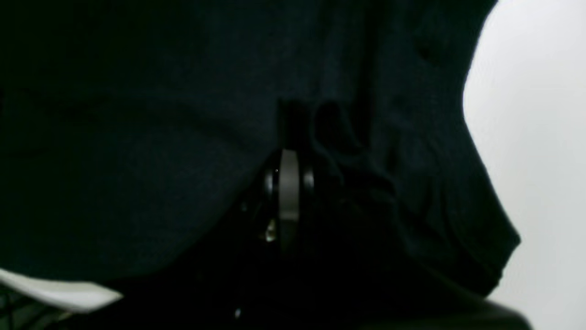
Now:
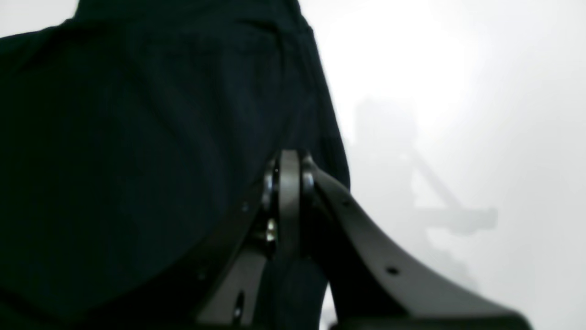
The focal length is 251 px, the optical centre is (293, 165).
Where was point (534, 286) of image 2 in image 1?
out of view
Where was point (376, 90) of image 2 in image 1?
out of view
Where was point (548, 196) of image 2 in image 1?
out of view
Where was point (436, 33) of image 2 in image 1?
out of view
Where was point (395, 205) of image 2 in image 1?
out of view
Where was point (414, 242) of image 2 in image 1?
out of view
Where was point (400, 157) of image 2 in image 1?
out of view
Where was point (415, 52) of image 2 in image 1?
out of view
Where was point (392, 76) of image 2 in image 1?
out of view
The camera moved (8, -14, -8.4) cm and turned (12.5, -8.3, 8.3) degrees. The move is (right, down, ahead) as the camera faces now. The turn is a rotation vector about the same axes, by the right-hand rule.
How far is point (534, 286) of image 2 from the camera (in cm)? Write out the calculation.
Same point in image 1: out of view, so can't triangulate
Depth: about 17.1 cm
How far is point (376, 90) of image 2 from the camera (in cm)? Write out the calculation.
Same point in image 1: out of view, so can't triangulate
Depth: about 19.6 cm
